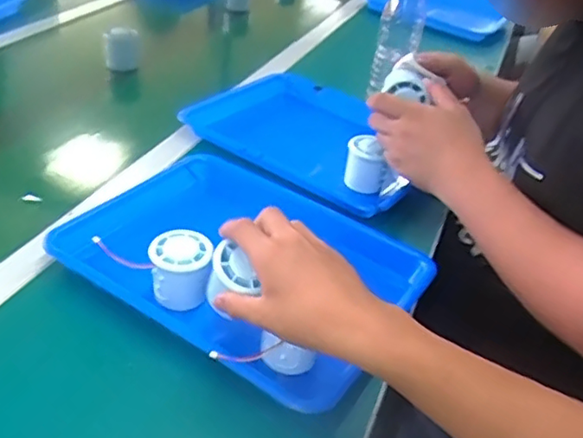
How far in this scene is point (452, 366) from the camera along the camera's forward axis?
1.305ft

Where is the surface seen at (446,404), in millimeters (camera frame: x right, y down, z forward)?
(103, 123, 397)

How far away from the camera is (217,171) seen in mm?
735

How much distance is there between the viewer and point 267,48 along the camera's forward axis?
71.53 inches

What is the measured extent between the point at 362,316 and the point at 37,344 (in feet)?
0.93

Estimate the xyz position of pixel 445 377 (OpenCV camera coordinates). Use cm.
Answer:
(10.1, 10.4, 39.3)

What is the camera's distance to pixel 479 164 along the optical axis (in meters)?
0.61

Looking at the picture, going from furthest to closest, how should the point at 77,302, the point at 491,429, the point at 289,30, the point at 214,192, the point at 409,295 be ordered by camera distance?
1. the point at 289,30
2. the point at 214,192
3. the point at 409,295
4. the point at 77,302
5. the point at 491,429

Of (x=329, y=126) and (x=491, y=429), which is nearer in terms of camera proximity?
(x=491, y=429)

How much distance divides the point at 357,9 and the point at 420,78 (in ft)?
2.78

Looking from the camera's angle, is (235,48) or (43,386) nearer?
(43,386)

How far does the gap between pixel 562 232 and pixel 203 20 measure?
1812 millimetres

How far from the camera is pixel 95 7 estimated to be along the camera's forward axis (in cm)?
143.3

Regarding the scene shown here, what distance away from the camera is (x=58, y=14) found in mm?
1391

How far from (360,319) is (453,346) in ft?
0.23

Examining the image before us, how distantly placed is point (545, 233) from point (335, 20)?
1143mm

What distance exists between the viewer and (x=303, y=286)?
0.43 m

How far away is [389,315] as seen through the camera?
412 millimetres

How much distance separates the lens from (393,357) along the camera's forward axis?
1.323 feet

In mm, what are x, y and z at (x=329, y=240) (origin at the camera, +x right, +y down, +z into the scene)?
(43, 23, 664)

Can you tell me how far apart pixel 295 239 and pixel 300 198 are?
0.24 meters

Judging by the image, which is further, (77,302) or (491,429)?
(77,302)

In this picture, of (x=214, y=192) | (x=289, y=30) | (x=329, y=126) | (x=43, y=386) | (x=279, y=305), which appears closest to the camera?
(x=279, y=305)
